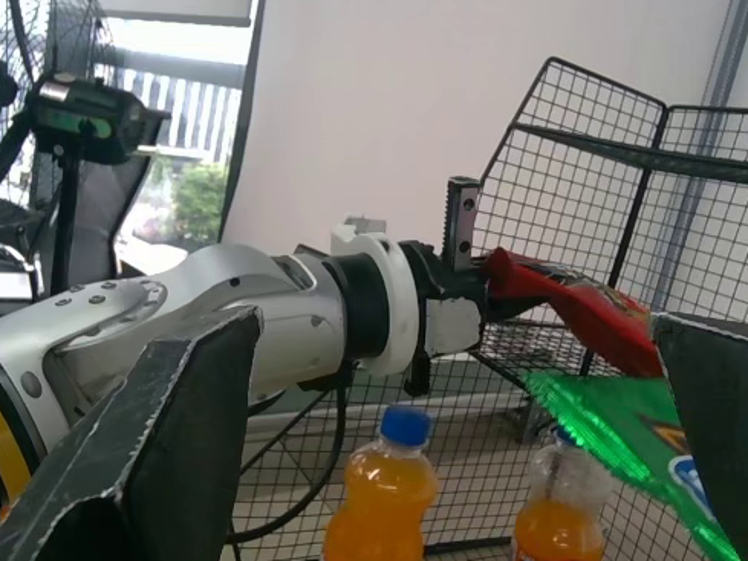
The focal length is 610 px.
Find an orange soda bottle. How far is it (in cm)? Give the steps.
Position in the image: (392, 482)
Opposite edges: (345, 486), (430, 504)
Apparent span = √((430 − 345)² + (504 − 486)²) = 87 px
Physical span ≈ 5.3 cm
Depth = focal length × physical span ÷ apparent span = 610 × 5.3 ÷ 87 = 37.2 cm
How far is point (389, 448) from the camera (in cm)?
34.8
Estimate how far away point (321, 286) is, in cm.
26.2
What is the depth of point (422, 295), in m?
0.288
